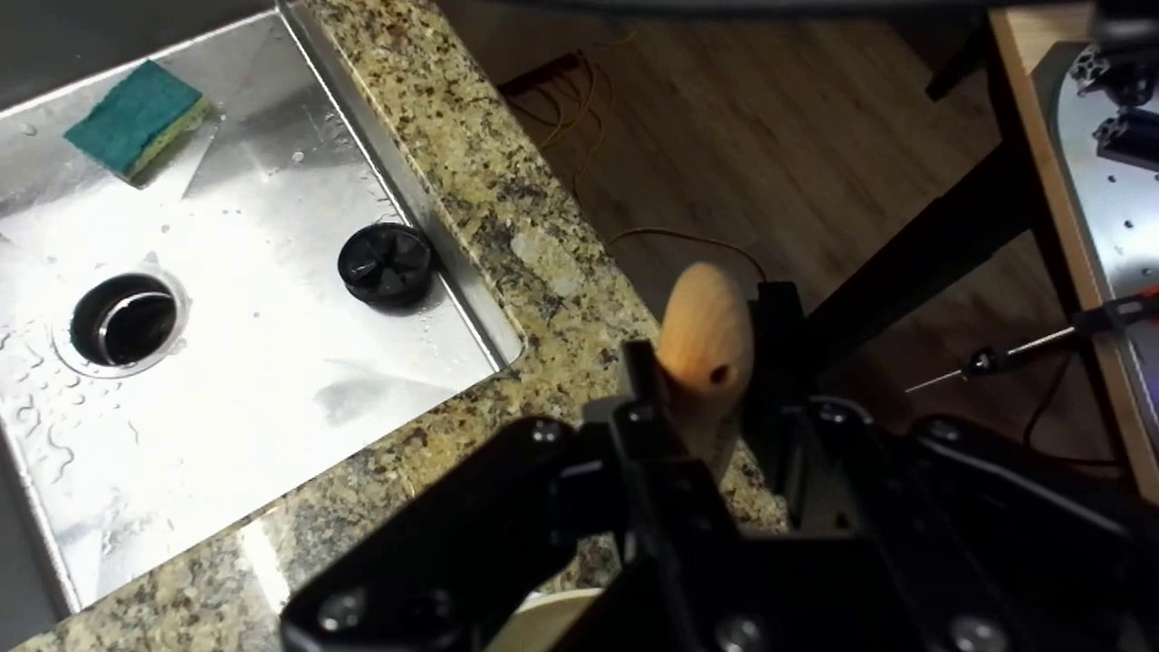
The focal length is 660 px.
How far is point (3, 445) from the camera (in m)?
0.55
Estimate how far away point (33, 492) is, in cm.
54.3
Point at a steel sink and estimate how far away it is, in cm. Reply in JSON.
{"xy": [254, 363], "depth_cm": 60.3}
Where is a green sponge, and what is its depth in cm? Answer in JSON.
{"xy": [139, 119], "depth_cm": 64.4}
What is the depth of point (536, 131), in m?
1.54
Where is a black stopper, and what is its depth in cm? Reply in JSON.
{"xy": [385, 264], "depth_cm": 61.5}
